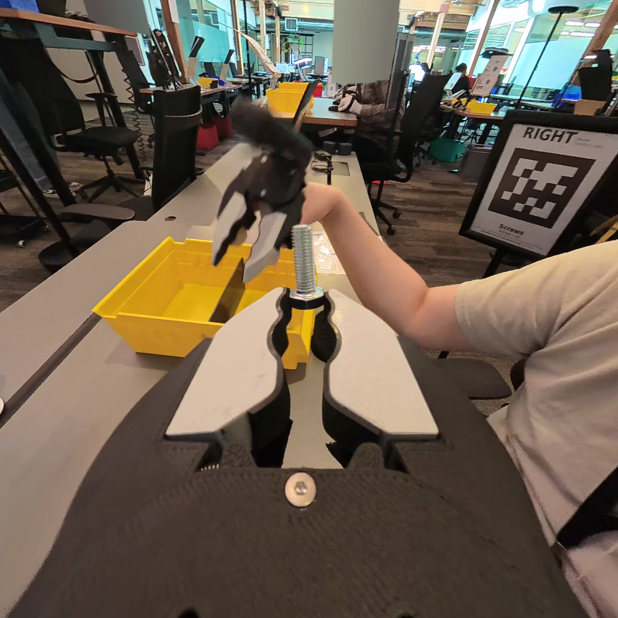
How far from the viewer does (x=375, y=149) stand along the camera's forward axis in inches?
74.15

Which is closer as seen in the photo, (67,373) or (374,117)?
(67,373)

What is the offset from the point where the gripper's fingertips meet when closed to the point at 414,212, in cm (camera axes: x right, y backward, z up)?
(110.1, -255.5, 99.5)

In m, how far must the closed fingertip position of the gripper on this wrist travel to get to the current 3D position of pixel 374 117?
2.016

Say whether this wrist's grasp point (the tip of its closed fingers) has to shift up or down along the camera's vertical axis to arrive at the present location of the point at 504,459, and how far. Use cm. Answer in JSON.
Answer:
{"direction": "down", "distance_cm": 4.3}

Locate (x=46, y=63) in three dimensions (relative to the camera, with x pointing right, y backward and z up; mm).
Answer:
(-1992, -1967, 1860)

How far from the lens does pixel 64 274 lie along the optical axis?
559mm

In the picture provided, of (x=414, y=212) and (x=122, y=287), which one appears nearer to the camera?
(x=122, y=287)

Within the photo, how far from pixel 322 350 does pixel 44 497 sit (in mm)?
366

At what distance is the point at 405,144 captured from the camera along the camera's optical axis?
1903mm

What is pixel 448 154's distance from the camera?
4177mm

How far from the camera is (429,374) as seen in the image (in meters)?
0.079

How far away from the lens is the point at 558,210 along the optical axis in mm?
606

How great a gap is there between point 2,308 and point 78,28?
186.1 cm

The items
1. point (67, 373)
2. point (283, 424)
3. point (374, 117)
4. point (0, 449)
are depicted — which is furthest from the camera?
point (374, 117)

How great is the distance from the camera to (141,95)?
3.458 metres

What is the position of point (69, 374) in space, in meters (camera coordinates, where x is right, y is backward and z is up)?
(-0.357, -0.386, -0.097)

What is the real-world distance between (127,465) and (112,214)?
1211 millimetres

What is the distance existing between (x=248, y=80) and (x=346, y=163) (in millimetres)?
5186

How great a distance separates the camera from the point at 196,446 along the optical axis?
0.061m

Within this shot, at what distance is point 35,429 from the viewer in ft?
1.075

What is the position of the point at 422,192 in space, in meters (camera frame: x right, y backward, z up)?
(1.372, -3.144, 1.411)

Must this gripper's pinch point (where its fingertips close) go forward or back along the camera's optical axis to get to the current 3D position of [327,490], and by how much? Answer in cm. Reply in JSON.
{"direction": "back", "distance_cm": 9.4}

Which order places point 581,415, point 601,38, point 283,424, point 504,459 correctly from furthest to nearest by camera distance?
point 601,38 → point 581,415 → point 283,424 → point 504,459

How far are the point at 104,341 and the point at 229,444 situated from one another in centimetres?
49.3

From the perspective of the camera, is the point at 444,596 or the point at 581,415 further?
the point at 581,415

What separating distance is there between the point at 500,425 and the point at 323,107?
7.497ft
